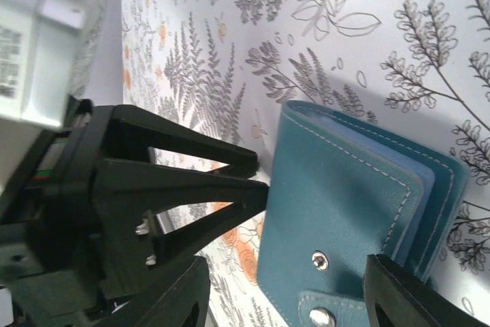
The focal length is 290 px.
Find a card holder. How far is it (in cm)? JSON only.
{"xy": [366, 191], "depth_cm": 9.6}
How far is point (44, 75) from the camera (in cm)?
8.5
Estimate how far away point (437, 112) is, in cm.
9.2
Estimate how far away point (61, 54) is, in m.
0.083
